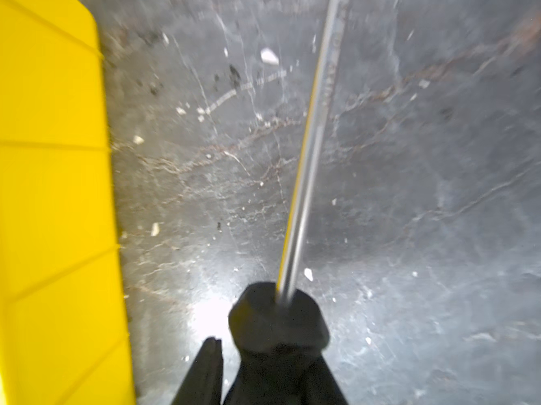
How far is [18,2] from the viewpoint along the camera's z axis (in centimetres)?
8.7

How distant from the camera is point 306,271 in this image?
0.146m

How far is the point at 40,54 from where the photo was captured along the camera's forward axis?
3.77 inches

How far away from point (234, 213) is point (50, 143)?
8.1 centimetres

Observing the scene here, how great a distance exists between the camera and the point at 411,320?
148 mm

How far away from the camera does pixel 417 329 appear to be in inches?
5.85

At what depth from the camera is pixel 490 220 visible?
13.9 cm

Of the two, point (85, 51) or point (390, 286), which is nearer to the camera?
point (85, 51)

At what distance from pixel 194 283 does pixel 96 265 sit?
48 mm

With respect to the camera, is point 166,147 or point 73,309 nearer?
point 73,309

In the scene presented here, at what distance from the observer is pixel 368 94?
13.2 centimetres

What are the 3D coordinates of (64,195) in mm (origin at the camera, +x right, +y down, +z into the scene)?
(-83, -3, 108)

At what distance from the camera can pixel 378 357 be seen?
0.498 feet

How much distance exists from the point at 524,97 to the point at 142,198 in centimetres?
19.4

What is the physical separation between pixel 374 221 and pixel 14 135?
149 millimetres

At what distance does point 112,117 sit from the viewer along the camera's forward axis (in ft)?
0.458

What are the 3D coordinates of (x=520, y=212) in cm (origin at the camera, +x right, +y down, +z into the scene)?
(12.4, 0.4, 13.8)

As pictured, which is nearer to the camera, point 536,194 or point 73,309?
point 73,309

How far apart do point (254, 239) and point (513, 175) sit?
0.132 m

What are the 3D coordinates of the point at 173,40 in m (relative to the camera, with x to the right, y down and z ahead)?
(-0.048, -0.075, 0.133)
